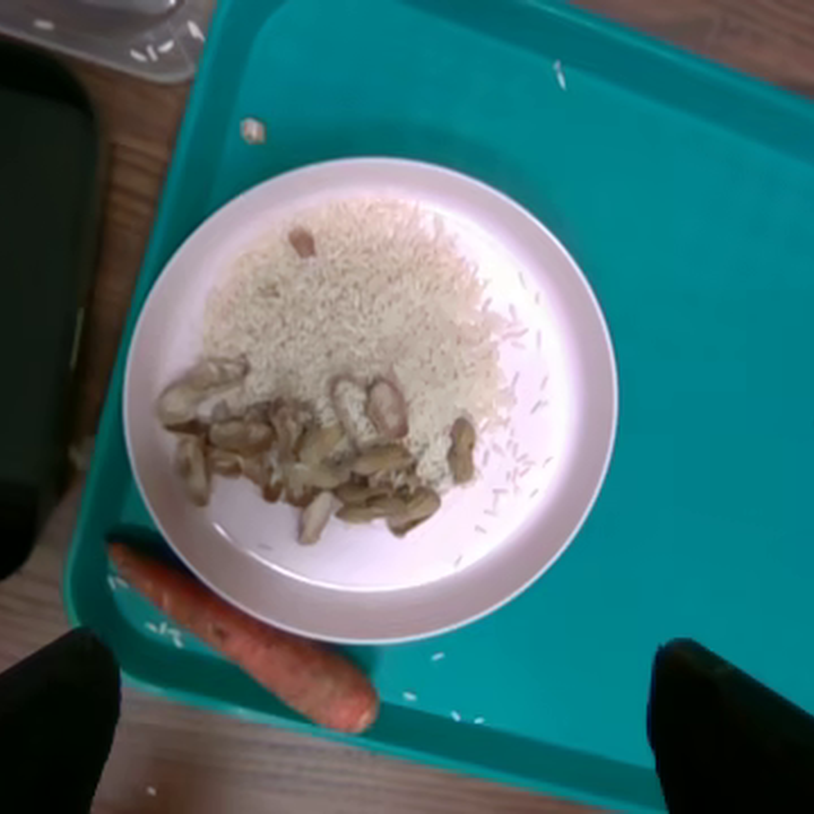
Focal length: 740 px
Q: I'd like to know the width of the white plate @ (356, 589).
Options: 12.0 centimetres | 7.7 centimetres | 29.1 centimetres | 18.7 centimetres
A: 18.7 centimetres
